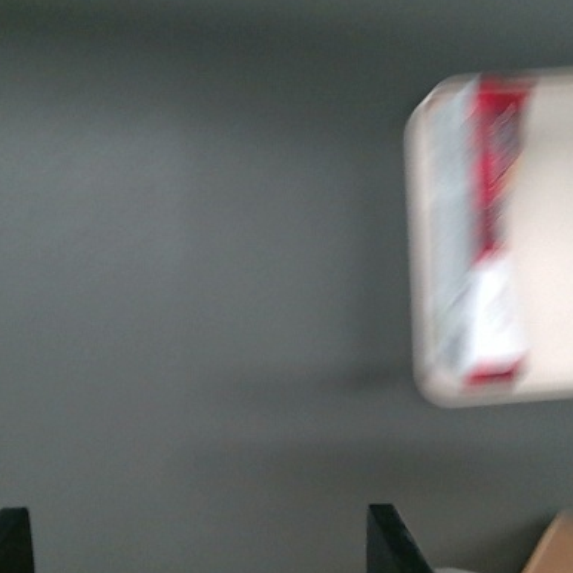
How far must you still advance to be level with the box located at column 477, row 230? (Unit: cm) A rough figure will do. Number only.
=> 28
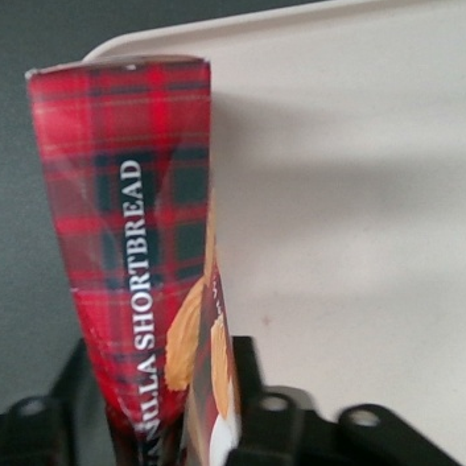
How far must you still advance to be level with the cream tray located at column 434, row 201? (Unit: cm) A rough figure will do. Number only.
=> 7
